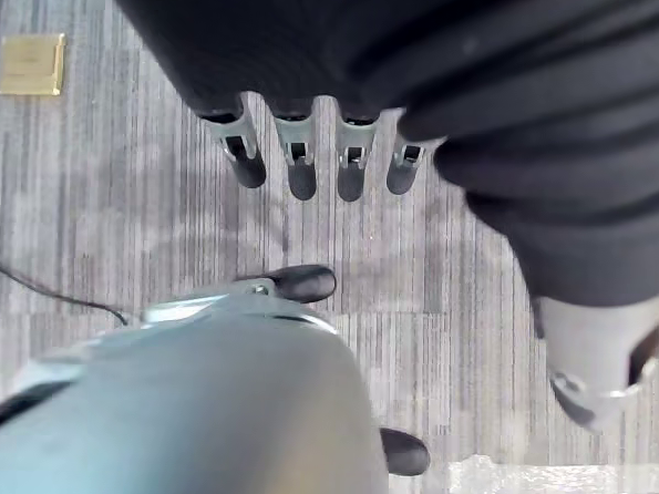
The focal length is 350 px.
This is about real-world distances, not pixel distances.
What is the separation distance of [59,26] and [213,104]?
77.2 centimetres

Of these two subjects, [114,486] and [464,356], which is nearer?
[114,486]

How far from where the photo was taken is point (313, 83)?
0.082m

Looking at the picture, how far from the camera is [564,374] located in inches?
3.48

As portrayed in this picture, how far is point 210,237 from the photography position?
605 mm

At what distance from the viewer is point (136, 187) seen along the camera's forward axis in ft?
2.027

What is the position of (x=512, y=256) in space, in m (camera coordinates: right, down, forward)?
(0.301, 0.016, 0.562)

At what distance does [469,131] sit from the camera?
0.214 feet

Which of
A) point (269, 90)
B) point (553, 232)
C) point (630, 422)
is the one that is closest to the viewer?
point (553, 232)

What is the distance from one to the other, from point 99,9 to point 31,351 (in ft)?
1.967

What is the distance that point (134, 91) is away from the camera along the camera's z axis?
623 mm

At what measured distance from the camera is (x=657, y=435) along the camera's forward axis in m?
0.539

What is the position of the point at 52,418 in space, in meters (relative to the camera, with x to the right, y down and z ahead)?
(-0.089, 0.055, 0.114)

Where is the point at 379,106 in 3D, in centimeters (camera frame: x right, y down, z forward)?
(1.1, -3.1, 7.8)

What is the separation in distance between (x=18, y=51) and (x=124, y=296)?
0.468m

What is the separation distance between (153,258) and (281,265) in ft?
0.720

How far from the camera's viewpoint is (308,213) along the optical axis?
0.595 m

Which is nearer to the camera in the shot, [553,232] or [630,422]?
[553,232]

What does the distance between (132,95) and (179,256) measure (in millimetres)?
287

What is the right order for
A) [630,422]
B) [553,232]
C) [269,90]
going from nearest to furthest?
1. [553,232]
2. [269,90]
3. [630,422]

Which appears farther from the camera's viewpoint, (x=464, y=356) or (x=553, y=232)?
(x=464, y=356)

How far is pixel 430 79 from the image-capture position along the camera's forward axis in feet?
0.202

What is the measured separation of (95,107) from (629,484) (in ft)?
3.607
